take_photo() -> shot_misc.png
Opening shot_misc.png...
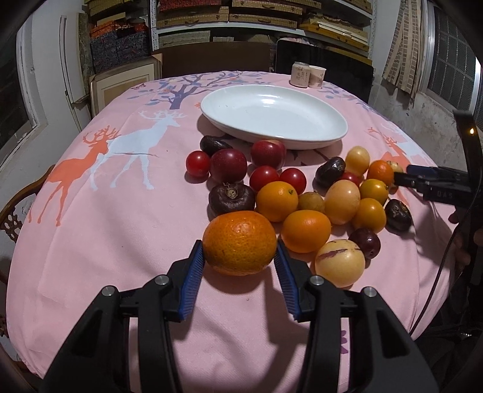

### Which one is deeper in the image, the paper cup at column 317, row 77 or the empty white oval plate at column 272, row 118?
the paper cup

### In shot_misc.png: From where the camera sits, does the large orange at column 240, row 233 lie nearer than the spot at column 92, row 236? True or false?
true

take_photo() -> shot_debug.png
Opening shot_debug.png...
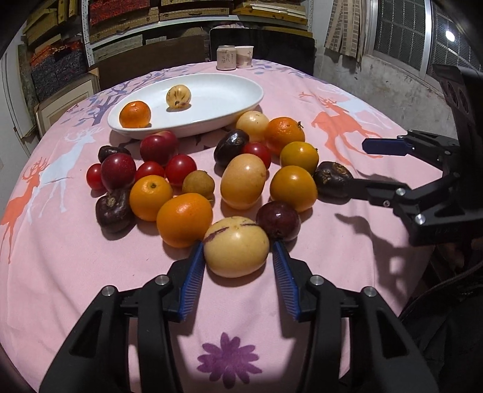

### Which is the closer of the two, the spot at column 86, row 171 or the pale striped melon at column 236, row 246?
the pale striped melon at column 236, row 246

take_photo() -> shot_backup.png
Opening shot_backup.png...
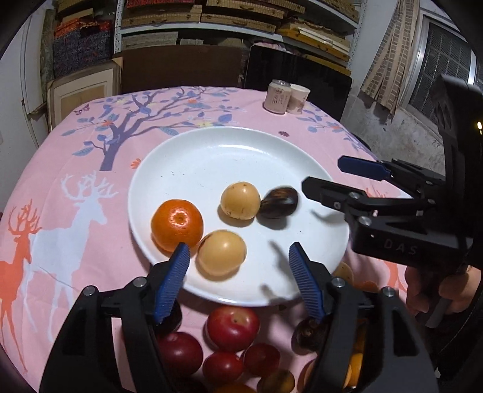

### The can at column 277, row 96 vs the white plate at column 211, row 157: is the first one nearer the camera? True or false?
false

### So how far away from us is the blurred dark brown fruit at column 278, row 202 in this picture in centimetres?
19.2 cm

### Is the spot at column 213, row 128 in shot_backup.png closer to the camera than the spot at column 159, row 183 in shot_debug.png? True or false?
false

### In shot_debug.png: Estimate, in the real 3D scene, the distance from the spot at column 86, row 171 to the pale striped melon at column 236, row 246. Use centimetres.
22.6 cm

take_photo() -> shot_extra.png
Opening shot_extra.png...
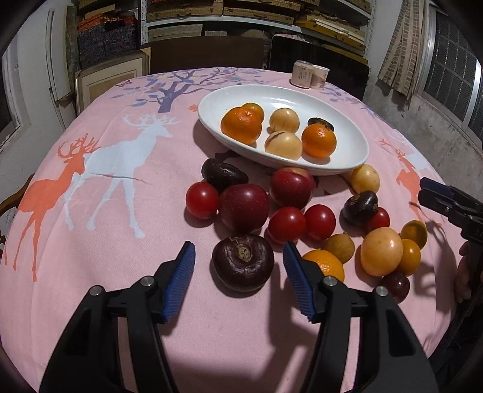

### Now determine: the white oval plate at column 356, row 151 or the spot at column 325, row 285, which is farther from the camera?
the white oval plate at column 356, row 151

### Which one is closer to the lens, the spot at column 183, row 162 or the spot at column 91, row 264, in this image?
the spot at column 91, row 264

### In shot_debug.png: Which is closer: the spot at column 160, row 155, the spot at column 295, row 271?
the spot at column 295, row 271

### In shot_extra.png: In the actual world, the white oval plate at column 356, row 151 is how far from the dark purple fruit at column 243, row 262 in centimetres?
22.8 cm

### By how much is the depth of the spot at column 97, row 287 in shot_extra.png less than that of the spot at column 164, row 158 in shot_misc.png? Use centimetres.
16.0 cm

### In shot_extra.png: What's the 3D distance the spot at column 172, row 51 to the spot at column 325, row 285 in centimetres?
145.5 cm

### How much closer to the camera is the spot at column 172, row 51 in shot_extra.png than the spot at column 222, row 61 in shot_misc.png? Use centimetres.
18.5 cm

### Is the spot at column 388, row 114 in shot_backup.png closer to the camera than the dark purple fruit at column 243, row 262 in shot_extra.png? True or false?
false

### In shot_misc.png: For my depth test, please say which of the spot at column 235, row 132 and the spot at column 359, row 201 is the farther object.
the spot at column 235, row 132

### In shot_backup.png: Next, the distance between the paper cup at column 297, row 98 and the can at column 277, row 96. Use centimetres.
7.2 cm

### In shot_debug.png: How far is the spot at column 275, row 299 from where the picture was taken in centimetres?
10.1 cm

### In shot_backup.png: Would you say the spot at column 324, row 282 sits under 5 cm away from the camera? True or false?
false

